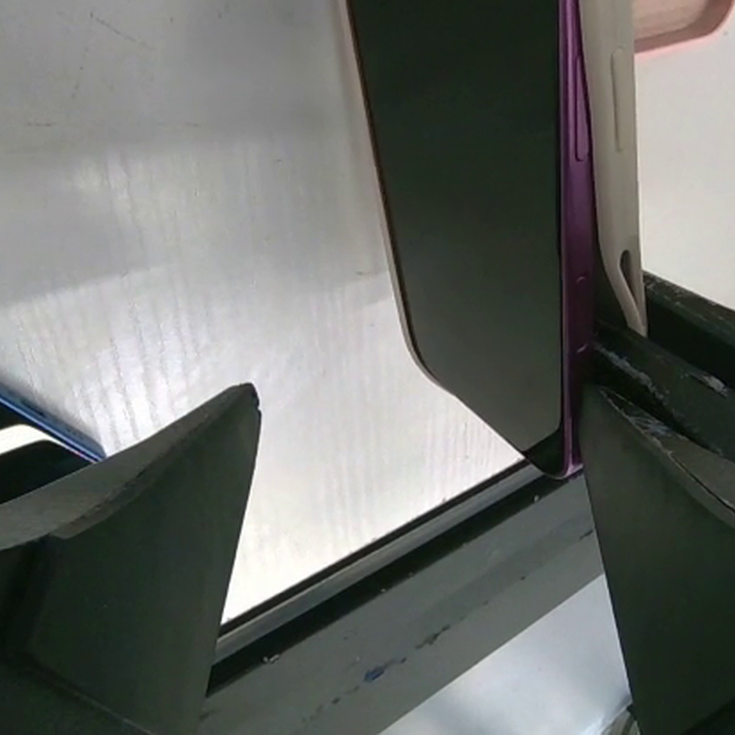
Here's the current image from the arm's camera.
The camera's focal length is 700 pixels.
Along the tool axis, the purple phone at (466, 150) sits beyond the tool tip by 33 mm.
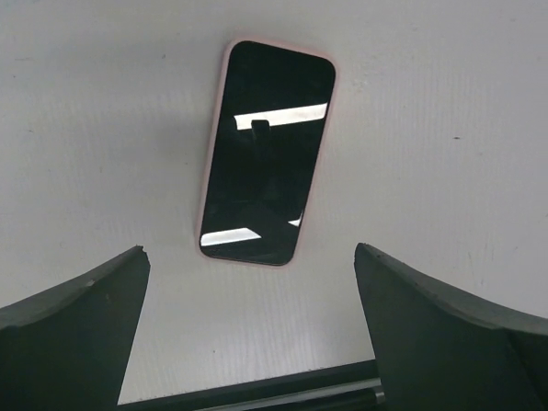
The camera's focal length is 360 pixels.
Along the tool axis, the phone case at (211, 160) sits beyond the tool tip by 100 mm.
